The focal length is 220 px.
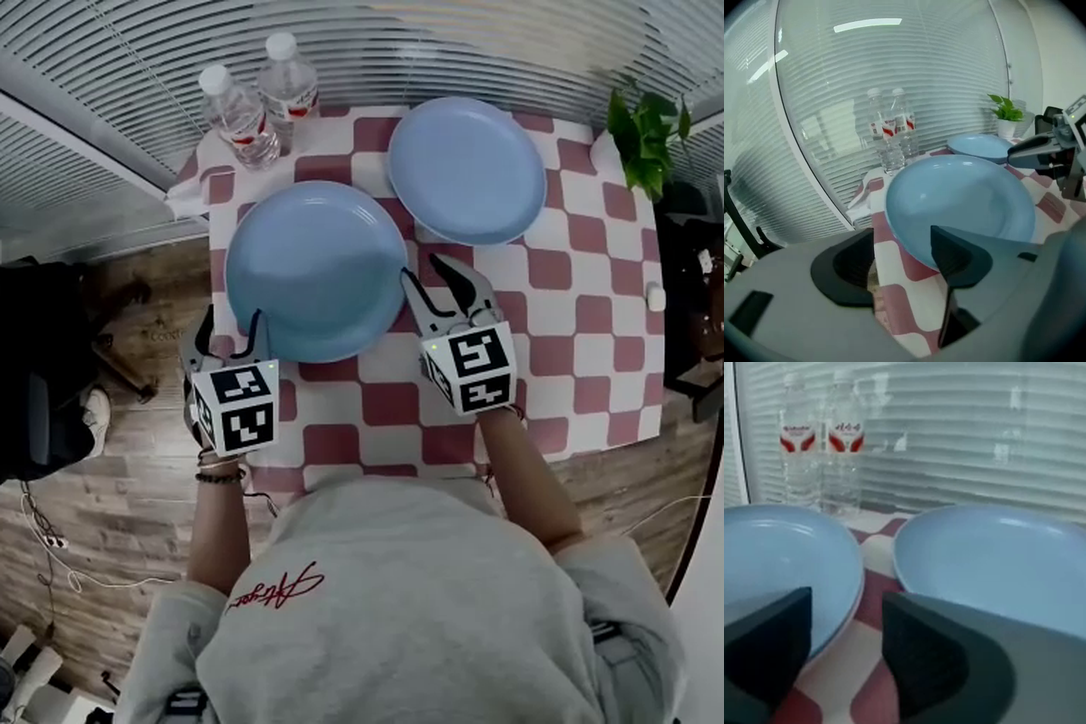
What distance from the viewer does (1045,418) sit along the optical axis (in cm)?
27.7

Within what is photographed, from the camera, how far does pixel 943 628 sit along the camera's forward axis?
76 millimetres

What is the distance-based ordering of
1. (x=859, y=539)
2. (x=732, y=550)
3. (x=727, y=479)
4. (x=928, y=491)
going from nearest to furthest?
(x=732, y=550) < (x=859, y=539) < (x=928, y=491) < (x=727, y=479)

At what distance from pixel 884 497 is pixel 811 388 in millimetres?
264

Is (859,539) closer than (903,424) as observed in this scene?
Yes

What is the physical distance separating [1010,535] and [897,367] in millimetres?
301

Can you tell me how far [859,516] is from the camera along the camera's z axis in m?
0.36

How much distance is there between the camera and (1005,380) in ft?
0.86

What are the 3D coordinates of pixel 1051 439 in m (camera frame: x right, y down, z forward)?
(0.221, -0.136, 0.289)

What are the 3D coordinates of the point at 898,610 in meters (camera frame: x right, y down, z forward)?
(-0.002, 0.027, 0.091)

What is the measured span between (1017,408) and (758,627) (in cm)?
37.3

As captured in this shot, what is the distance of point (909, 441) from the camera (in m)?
0.35

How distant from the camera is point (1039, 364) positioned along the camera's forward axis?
0.784ft

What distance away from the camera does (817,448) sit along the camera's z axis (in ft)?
0.94

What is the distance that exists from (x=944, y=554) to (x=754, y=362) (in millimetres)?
569

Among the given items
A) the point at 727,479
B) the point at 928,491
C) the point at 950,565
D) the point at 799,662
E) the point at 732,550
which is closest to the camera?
the point at 799,662

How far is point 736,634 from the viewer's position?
5.6 cm

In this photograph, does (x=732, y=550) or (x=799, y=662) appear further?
(x=732, y=550)

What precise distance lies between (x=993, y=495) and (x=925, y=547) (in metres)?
0.17

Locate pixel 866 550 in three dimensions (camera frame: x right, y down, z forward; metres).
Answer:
(-0.046, 0.010, 0.276)

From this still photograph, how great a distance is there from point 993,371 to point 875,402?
0.640 ft

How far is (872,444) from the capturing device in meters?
0.37

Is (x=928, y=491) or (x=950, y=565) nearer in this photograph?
(x=950, y=565)
